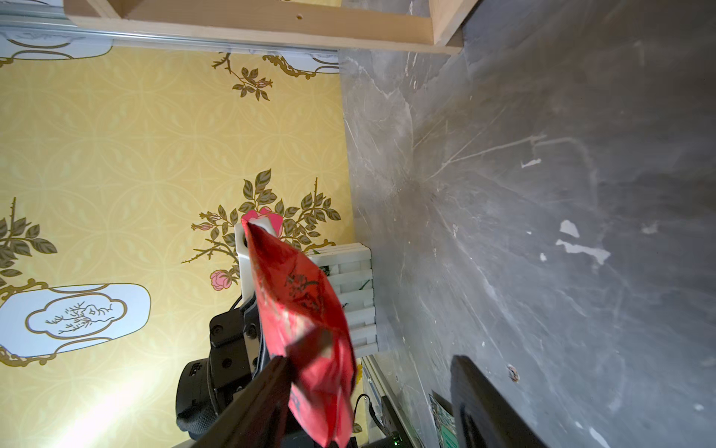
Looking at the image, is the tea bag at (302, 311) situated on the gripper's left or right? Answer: left
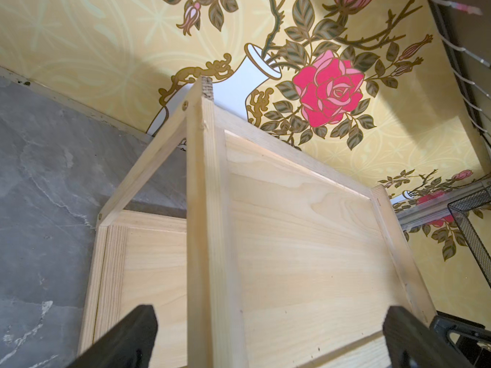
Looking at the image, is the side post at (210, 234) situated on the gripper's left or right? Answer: left
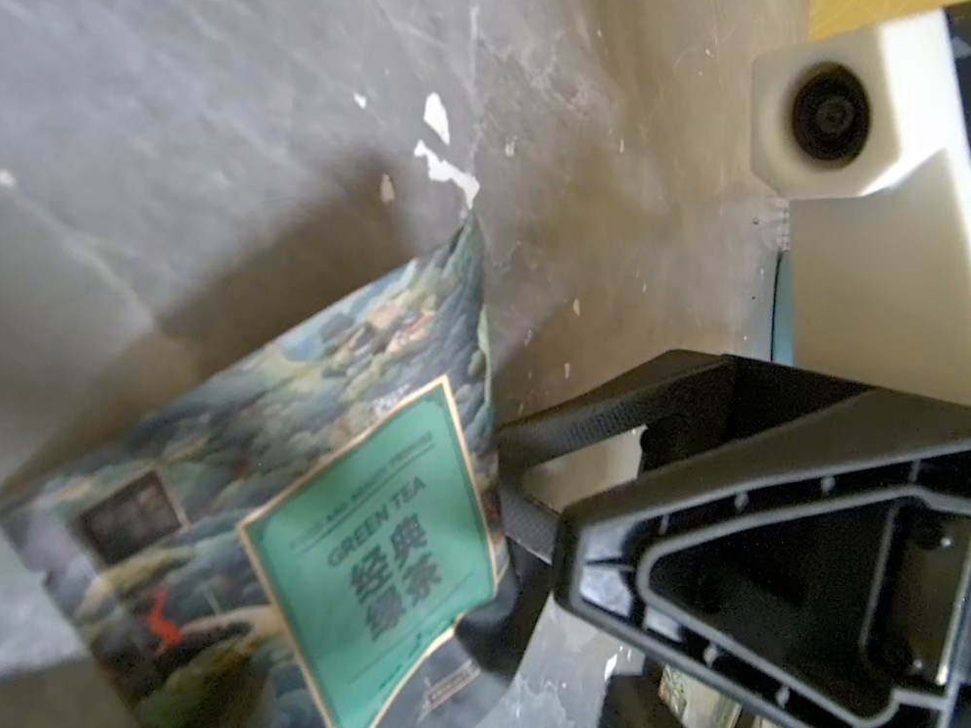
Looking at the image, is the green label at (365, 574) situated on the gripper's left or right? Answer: left
